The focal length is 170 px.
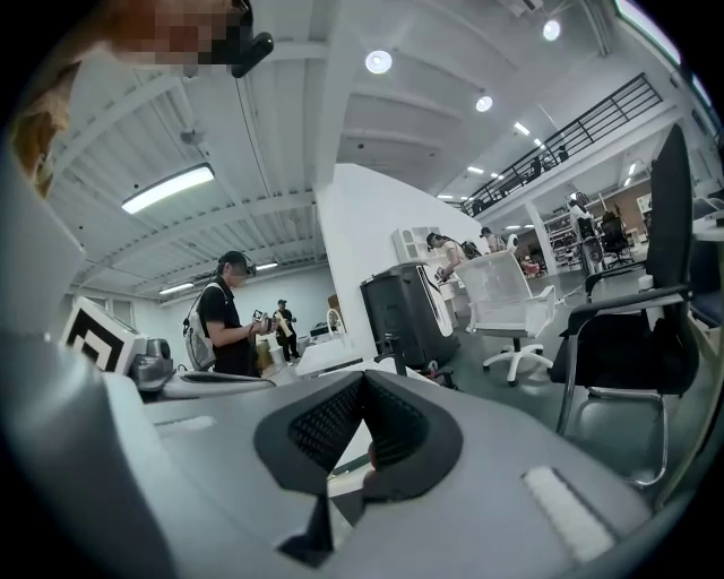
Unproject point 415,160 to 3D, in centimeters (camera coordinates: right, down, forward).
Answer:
(195.8, -482.3, 544.5)

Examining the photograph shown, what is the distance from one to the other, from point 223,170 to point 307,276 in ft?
11.630

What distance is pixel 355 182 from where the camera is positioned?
2916 millimetres

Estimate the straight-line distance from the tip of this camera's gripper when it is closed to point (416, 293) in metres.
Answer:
1.454

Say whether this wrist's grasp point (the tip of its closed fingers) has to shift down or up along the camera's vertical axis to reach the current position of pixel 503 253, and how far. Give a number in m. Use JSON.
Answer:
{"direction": "up", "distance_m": 0.230}

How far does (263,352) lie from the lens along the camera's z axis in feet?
13.835

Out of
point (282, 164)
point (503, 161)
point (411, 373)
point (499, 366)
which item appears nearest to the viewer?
point (411, 373)

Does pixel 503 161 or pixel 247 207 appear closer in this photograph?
pixel 247 207

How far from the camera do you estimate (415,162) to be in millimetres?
5577

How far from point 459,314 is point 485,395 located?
2115mm

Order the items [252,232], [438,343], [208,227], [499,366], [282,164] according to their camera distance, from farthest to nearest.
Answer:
[252,232] > [208,227] > [282,164] > [438,343] > [499,366]

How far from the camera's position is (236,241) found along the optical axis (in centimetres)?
302.7

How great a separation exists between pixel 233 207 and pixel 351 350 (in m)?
2.590

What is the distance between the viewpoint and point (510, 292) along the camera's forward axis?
0.817 meters

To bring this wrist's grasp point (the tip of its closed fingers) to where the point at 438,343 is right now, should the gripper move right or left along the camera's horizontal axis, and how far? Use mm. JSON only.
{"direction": "right", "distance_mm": 686}

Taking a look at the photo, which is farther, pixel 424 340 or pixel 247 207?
pixel 247 207

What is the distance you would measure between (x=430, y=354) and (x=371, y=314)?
0.711 meters

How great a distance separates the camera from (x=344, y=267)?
1.877 meters

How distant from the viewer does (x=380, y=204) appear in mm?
2984

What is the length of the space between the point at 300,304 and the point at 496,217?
6.494 m

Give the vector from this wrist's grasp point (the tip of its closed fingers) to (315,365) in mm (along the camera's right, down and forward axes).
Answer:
(-316, 466, 941)

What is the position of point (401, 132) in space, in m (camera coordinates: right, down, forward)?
(1.137, -4.746, 4.125)

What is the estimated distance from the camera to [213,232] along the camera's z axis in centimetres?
242.9

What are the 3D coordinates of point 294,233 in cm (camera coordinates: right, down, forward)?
(-149.2, -116.2, 344.6)

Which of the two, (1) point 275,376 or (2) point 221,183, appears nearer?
(2) point 221,183

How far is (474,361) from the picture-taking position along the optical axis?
1.286 m

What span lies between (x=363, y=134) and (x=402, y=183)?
248.4 cm
